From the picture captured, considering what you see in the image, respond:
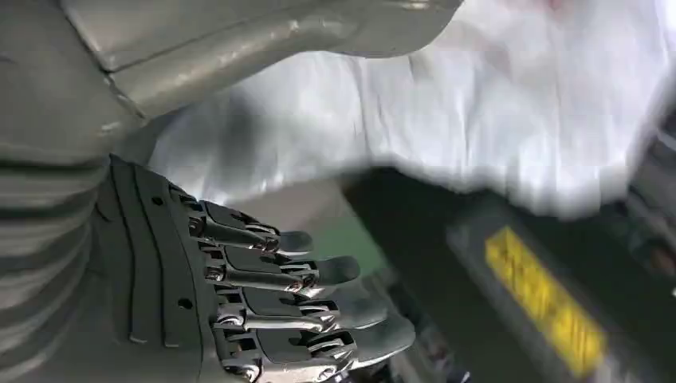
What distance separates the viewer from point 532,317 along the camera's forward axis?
25.1 centimetres

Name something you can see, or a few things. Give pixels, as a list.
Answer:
- parcel [446, 120]

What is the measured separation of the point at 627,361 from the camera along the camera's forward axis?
22.4 centimetres

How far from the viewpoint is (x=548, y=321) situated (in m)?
0.247

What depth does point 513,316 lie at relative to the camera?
0.255m

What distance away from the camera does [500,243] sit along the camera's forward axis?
0.922 feet

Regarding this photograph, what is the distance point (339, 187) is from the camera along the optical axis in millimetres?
339
